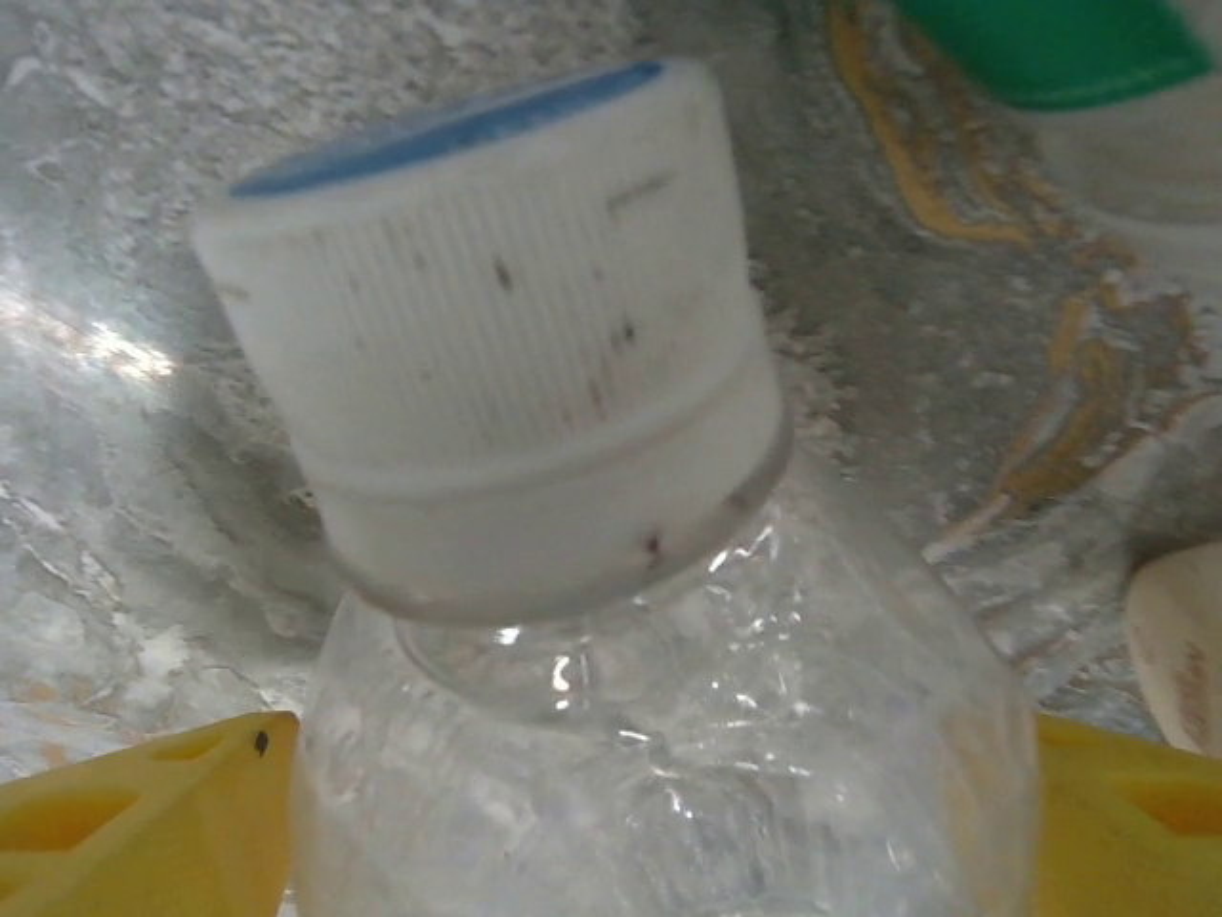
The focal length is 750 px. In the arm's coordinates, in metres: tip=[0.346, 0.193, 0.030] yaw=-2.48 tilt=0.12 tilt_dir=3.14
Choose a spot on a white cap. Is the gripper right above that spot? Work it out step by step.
White cap: pixel (499, 325)
Where the gripper would land: (621, 741)
Gap right in the picture ≈ -0.010 m
Gap up in the picture ≈ 0.056 m
Picture right, in the arm's axes = (cos(yaw), sin(yaw)) = (cos(-2.48), sin(-2.48)) = (-0.789, -0.614)
Picture up, in the arm's axes = (-sin(yaw), cos(yaw)) = (0.614, -0.789)
Move = gap right × picture right + gap up × picture up = -0.010 × (-0.789, -0.614) + 0.056 × (0.614, -0.789) = (0.042, -0.038) m
Target = tip + move = (0.346, 0.193) + (0.042, -0.038) = (0.388, 0.155) m
Distance to move = √(0.042² + (-0.038)²) = 0.057 m
Lined up (within 0.02 m)? 0.057 ≥ 0.02, so no
